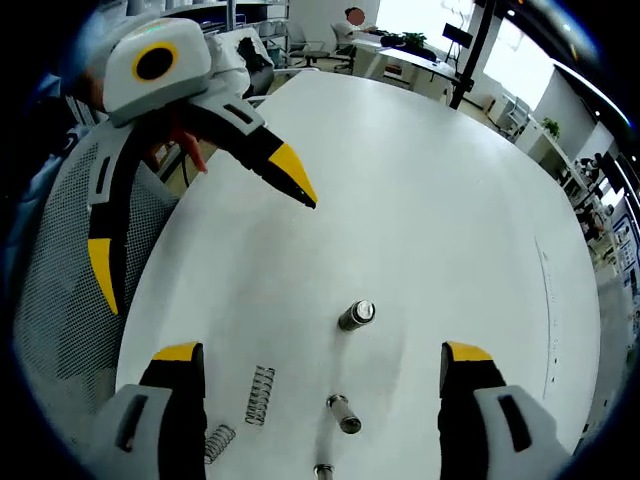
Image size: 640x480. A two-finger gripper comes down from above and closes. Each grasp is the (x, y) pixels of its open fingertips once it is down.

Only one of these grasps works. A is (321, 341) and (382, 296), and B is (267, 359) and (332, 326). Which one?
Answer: A

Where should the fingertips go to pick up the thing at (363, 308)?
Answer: [[330, 318], [377, 319]]

